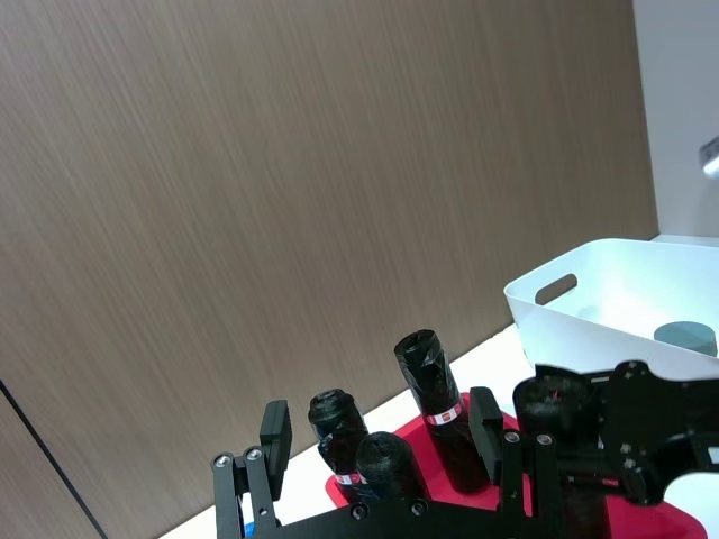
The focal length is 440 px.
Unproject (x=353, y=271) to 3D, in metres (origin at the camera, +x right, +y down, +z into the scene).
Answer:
(-0.011, 0.010, 0.573)

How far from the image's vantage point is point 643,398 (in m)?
0.244

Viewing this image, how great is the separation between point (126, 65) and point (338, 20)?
9.52 inches

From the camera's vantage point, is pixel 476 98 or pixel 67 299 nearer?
pixel 67 299

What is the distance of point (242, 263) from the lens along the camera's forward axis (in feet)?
1.676

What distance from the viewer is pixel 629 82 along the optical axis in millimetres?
745

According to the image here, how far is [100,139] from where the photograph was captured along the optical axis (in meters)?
0.436

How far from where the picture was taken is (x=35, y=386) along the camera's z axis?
1.429ft

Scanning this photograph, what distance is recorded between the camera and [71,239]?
436 mm

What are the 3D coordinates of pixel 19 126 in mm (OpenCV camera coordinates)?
(-318, -128, 408)

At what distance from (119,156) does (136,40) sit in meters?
0.117

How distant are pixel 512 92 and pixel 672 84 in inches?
11.69

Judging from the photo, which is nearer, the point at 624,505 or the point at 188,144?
the point at 624,505

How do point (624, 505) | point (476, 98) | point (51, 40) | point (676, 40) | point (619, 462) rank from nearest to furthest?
point (619, 462)
point (624, 505)
point (51, 40)
point (476, 98)
point (676, 40)

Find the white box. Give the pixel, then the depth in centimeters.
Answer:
[595, 297], 62.6 centimeters

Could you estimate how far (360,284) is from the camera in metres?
0.580

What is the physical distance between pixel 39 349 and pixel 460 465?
0.424m

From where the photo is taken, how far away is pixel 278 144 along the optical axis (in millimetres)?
512
